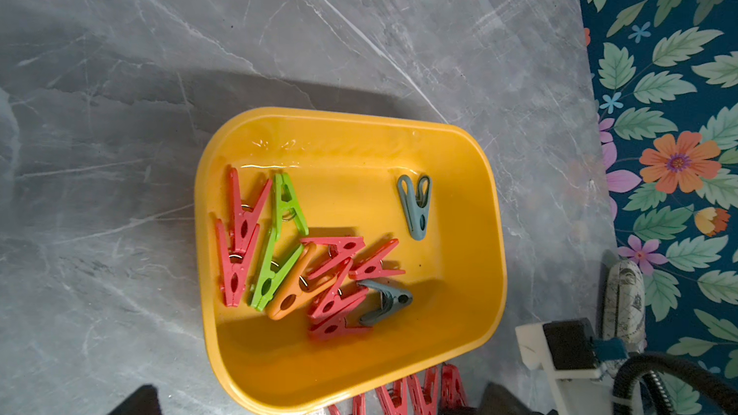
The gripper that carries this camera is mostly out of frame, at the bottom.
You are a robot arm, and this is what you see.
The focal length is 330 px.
Operator question: is the green clothespin at (268, 279) to the gripper's left in this view? Answer in JSON.
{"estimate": true}
Left or right of the gripper: the grey-blue clothespin at (416, 203)? Answer in JSON.
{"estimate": "right"}
how far forward must the claw go to be level with the grey-blue clothespin at (416, 203)
(Unit: millimeters) Answer in JSON.
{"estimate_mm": 218}
